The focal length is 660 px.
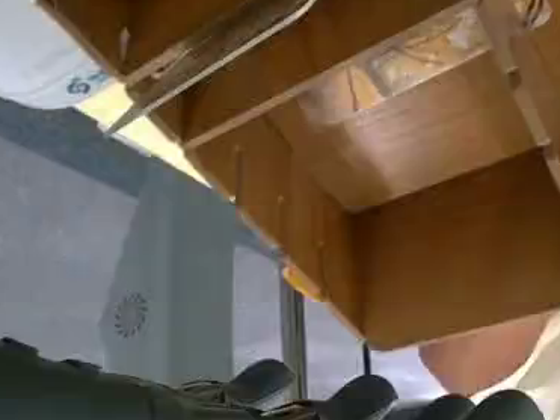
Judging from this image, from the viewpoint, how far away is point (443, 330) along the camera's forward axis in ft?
0.794

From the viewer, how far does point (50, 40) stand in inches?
10.27

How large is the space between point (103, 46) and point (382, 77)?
0.092m

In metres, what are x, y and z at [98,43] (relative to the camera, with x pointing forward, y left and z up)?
(0.195, 0.051, 0.047)

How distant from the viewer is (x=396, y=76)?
228 millimetres

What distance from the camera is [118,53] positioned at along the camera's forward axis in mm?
200

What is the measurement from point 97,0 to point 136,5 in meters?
0.013

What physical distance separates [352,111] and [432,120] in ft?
0.103

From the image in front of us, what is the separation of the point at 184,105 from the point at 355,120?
0.227 feet

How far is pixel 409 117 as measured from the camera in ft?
0.815

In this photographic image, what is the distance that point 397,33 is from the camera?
0.172 m

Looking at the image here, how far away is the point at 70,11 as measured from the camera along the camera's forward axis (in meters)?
0.189

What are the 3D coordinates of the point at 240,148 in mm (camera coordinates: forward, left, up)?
(234, 13, 21)

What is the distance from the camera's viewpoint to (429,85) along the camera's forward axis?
0.238 m

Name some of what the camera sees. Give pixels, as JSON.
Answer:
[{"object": "card", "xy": [430, 50]}]
